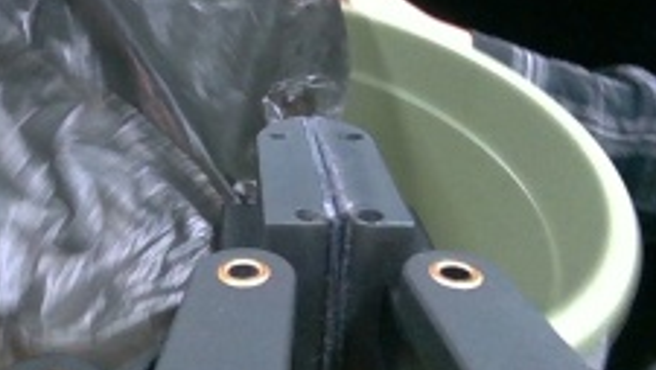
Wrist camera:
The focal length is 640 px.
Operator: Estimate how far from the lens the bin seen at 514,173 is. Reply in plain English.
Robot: Somewhere near 0.262 meters.
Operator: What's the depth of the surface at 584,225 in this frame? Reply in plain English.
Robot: That's 0.218 meters.
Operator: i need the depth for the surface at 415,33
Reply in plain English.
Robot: Roughly 0.287 meters from the viewpoint.
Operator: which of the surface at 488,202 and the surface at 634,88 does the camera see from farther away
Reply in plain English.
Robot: That would be the surface at 634,88.
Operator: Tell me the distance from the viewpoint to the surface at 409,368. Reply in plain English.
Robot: The surface at 409,368 sits about 0.078 meters away.
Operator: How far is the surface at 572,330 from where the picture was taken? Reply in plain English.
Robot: About 0.161 meters from the camera.
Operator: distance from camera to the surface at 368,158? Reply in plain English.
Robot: Close to 0.106 meters.
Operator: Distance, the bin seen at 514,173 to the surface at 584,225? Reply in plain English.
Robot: They're about 0.048 meters apart.
